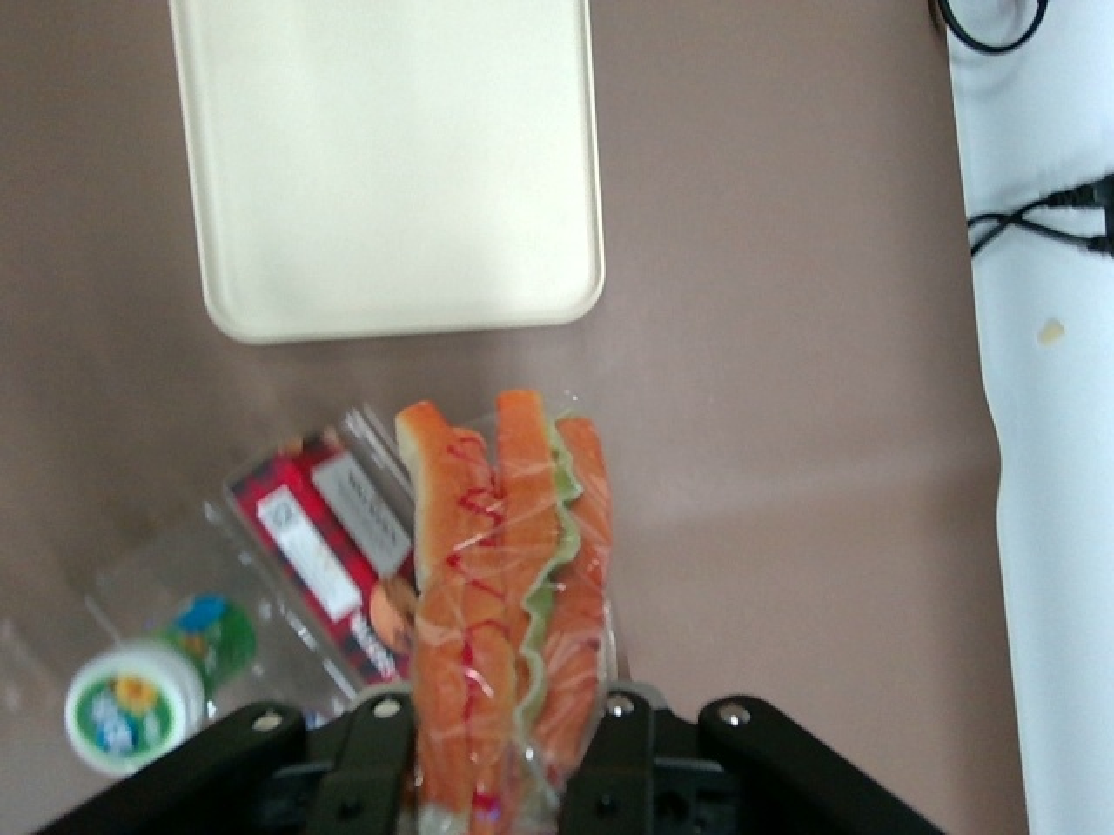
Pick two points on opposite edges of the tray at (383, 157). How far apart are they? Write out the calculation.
Physical size ≈ 27.2 cm
Edges: (189, 173), (598, 149)
Size in the image = √((598 - 189)² + (173 - 149)²) = 410 px
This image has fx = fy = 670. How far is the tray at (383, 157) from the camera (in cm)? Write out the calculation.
Distance from the camera = focal length × physical size / size in the image = 670 × 27.2 / 410 = 44.4 cm
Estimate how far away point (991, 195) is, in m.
0.47
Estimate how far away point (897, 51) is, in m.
0.46
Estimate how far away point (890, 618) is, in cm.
50.0
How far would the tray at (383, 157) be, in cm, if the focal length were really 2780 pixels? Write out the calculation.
Distance from the camera = focal length × physical size / size in the image = 2780 × 27.2 / 410 = 184.4 cm
